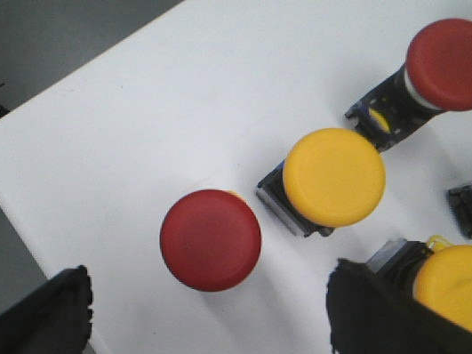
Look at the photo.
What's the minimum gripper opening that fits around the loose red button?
3.8 centimetres
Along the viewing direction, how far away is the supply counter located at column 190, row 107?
24.5 centimetres
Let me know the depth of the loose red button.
16.0 centimetres
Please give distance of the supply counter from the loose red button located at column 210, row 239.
10.8 centimetres
